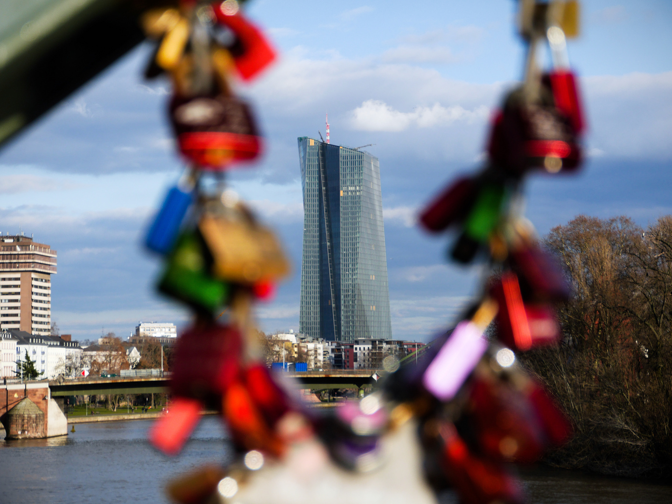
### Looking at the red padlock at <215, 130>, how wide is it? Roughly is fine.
About 5 centimetres

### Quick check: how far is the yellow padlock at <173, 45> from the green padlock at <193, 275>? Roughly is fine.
About 13 centimetres

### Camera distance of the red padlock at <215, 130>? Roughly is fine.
About 58 centimetres

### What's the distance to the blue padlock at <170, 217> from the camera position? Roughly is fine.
About 59 centimetres

